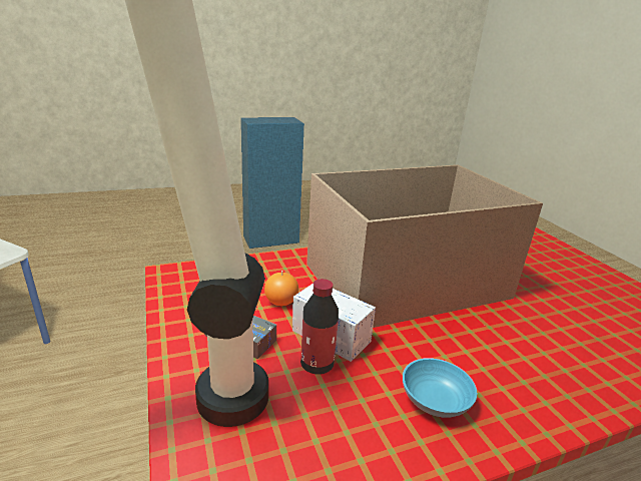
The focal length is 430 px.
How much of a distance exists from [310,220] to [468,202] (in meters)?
0.38

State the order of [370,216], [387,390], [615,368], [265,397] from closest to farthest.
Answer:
[265,397]
[387,390]
[615,368]
[370,216]

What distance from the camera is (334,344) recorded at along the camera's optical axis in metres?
0.67

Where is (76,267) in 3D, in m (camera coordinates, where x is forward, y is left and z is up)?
(2.511, 1.434, -0.156)

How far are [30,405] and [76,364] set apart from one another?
9.13 inches

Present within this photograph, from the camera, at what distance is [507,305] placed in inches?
35.27

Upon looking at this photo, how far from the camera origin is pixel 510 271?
34.45 inches

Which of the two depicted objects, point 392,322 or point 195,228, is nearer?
point 195,228

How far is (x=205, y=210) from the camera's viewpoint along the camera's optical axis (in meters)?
0.47

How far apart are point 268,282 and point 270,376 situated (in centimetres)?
20.3

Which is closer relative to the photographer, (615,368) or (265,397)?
(265,397)

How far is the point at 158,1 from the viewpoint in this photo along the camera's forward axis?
1.243 feet

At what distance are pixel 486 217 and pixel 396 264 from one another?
19.3cm

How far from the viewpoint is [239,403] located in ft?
1.90

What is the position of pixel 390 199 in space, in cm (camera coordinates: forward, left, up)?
(100.1, -16.3, 9.5)

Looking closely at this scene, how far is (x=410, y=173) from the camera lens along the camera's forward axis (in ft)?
3.25

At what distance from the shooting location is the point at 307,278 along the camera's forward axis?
0.94 m
